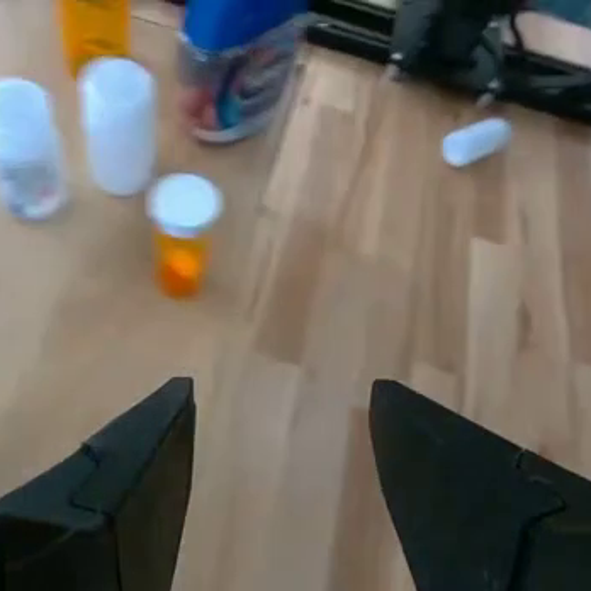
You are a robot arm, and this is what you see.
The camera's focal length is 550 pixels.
How much approach distance remains between the fingertips and the orange bottle at pixel (184,233) (metres)? Round it. Just the number.
0.12

Looking at the image, is the orange bottle at pixel (184,233) situated on the gripper's left or right?
left

From this vantage point, how far off is the blue bottle at pixel (240,70) (metres)? Round it. Just the number.
0.27

Determine whether the gripper is lined up with the blue bottle at pixel (240,70) to a tolerance of 0.034 metres.
no

